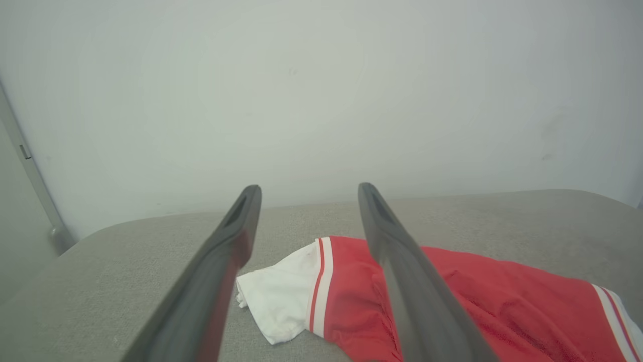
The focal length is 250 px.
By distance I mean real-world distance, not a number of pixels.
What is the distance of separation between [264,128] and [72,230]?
2.015 ft

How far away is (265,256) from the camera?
340mm

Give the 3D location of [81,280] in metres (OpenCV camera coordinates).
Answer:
(-0.317, 0.142, 0.310)

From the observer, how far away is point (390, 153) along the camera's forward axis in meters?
0.656

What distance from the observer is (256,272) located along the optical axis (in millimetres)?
274

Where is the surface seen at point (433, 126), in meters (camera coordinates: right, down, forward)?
(0.297, -0.125, 0.641)

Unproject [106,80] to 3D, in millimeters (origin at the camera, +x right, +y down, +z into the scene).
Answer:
(-470, -207, 522)

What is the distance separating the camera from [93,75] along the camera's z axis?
51.5 centimetres

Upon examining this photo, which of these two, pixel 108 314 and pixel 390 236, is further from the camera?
pixel 108 314

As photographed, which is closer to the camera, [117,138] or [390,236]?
[390,236]

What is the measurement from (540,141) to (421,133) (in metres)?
0.380

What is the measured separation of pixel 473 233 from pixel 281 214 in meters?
0.321

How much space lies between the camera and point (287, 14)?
0.515 m

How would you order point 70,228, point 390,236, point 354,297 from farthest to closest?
point 70,228 → point 354,297 → point 390,236

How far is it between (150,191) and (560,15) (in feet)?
3.709

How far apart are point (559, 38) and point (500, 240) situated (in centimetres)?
60.7

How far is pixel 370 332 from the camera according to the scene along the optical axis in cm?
22.7

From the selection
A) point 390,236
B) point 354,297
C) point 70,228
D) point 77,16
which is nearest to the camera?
point 390,236

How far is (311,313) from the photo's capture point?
0.758 ft

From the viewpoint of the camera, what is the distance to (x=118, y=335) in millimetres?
236

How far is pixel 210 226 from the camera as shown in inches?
16.68

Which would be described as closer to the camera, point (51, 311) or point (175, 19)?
point (51, 311)

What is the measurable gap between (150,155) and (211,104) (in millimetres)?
203
